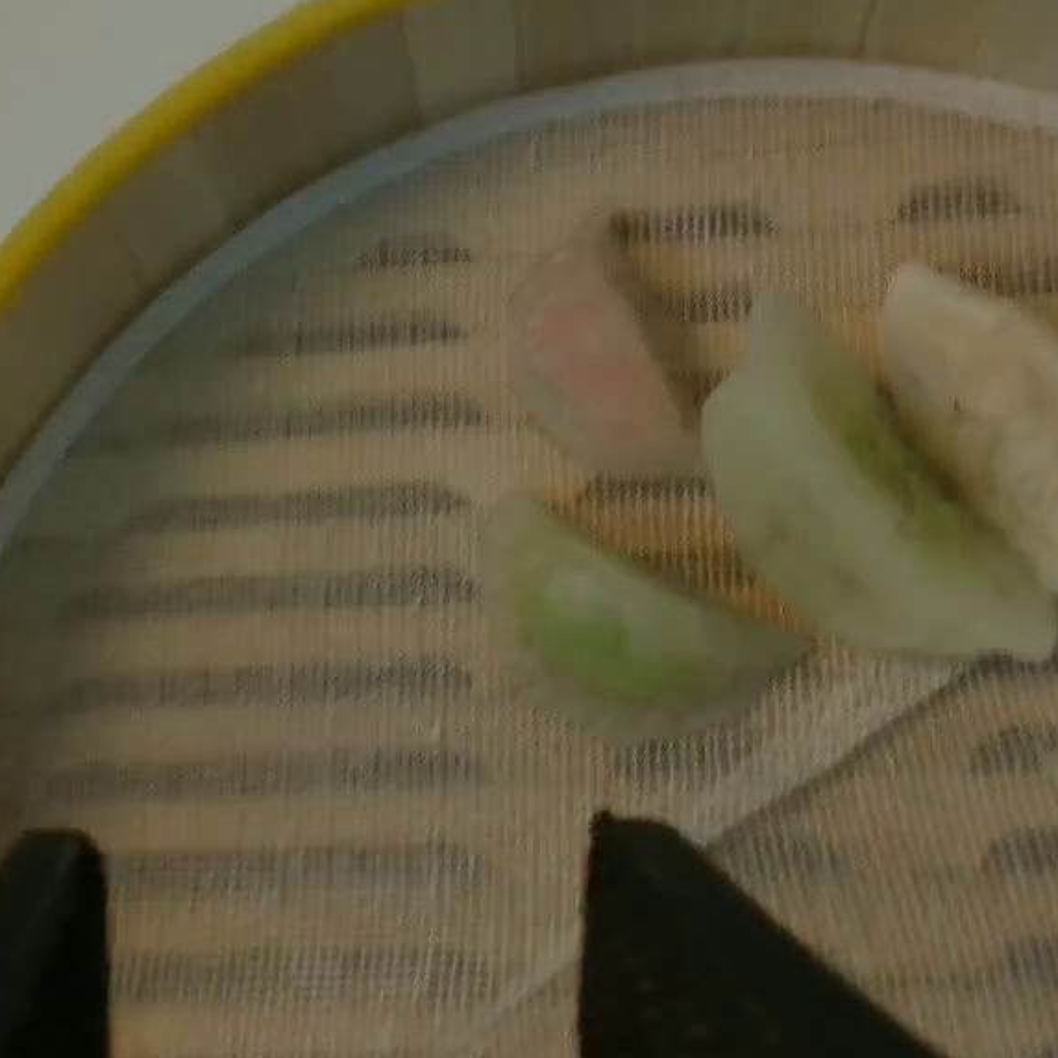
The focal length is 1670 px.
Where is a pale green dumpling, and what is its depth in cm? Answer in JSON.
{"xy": [655, 663], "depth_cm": 23.5}
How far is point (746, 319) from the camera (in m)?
0.241
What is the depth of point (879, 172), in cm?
24.2
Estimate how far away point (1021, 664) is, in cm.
22.4
